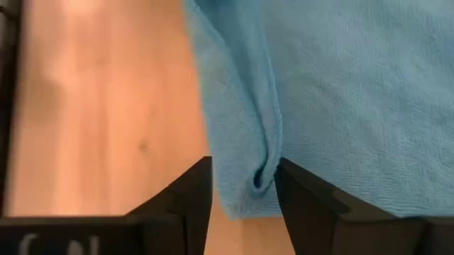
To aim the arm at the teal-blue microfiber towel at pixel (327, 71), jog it 52 mm to the right and 37 mm up.
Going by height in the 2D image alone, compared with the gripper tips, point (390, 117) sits higher.
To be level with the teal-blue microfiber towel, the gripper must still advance 49 mm.
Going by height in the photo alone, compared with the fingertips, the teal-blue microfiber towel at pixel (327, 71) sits higher.
